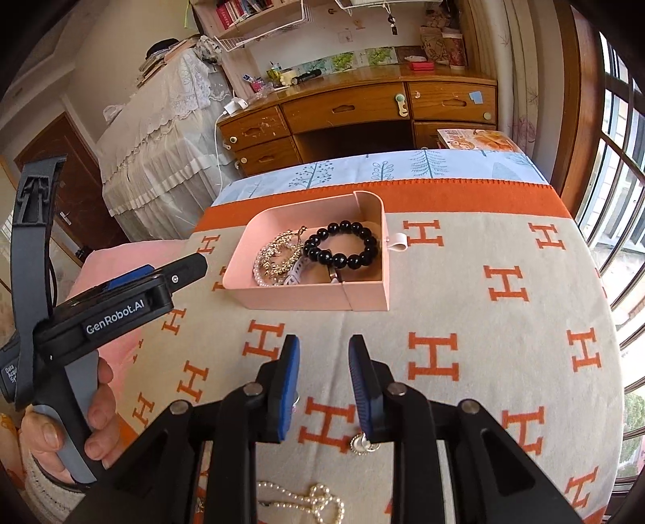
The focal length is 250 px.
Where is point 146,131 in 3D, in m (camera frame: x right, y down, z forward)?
(-1.052, -0.872, 0.987)

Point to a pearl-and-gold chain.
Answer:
(306, 500)

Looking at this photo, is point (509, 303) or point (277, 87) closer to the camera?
point (509, 303)

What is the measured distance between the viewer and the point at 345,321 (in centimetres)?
24.0

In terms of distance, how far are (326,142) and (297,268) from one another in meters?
1.065

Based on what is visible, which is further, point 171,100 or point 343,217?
point 171,100

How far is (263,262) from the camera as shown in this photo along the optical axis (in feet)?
1.036

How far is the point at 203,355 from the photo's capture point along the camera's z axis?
0.874 ft

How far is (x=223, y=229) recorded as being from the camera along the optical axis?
41.3 centimetres

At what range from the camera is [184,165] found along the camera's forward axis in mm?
1036

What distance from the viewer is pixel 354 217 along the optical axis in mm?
309

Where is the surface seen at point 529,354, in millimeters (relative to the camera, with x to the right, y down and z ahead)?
(187, 69, 157)

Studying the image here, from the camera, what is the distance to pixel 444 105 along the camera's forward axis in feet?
2.078

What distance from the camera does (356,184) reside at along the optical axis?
367 mm

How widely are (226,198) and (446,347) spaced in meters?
0.498

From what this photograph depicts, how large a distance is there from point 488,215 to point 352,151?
108.6cm

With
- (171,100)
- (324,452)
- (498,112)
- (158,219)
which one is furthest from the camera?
(158,219)

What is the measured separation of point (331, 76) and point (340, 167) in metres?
0.867
